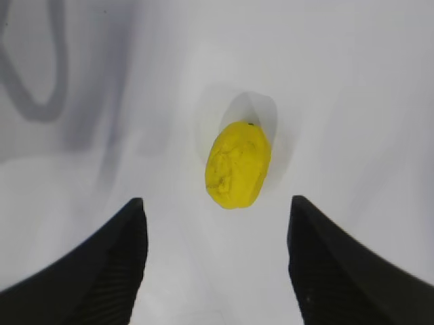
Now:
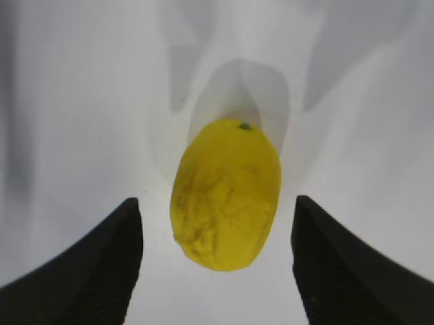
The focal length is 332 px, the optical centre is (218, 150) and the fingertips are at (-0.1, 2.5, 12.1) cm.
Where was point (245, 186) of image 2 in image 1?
[249, 151]
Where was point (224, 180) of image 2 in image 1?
[238, 147]
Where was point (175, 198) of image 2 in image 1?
[210, 160]
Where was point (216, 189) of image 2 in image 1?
[233, 151]
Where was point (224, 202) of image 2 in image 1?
[237, 159]
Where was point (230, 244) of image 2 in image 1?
[239, 185]
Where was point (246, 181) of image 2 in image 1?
[249, 148]
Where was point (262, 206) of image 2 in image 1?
[258, 164]
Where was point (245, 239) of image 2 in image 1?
[247, 184]
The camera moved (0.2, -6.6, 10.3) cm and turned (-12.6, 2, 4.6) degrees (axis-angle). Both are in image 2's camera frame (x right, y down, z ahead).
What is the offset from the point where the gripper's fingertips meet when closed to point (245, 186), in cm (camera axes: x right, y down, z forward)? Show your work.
Match in image 1: (249, 151)
Lens distortion: small
Without the rotation = (249, 151) rotated by (12.6, -2, -4.6) degrees = (235, 75)
Shift in y = 75 - 186 = -111 px
Pixels from centre = 75 - 150 = -75 px
Depth = (focal length * move down - pixels from centre * move ahead) / shift = (332 * (-6.6) - (-75) * 10.3) / (-111) = (-2191.2 - (-772.5)) / (-111) = -1418.7 / (-111) = 12.8 cm
Right of the camera = (x - centre x) * depth / focal length = (245 - 218) * 12.8 / 332 = 1.0 cm
Down from the camera = (y - centre y) * depth / focal length = (186 - 150) * 12.8 / 332 = 1.4 cm
From the fingertips = (right, down, depth) - fingertips = (1.0, 1.4, 12.8) - (-0.1, 2.5, 12.1) = (1.1, -1.1, 0.7) cm
Between the fingers? maybe
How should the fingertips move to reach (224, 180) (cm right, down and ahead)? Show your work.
Match in image 1: (238, 147)
Lens distortion: small
Without the rotation = (238, 147) rotated by (12.6, -2, -4.6) degrees = (223, 72)
Shift in y = 72 - 180 = -108 px
Pixels from centre = 72 - 150 = -78 px
Depth = (focal length * move down - pixels from centre * move ahead) / shift = (332 * (-6.6) - (-78) * 10.3) / (-108) = (-2191.2 - (-803.4)) / (-108) = -1387.8 / (-108) = 12.8 cm
Right of the camera = (x - centre x) * depth / focal length = (224 - 218) * 12.8 / 332 = 0.2 cm
Down from the camera = (y - centre y) * depth / focal length = (180 - 150) * 12.8 / 332 = 1.2 cm
From the fingertips = (right, down, depth) - fingertips = (0.2, 1.2, 12.8) - (-0.1, 2.5, 12.1) = (0.3, -1.3, 0.7) cm
Between the fingers? maybe
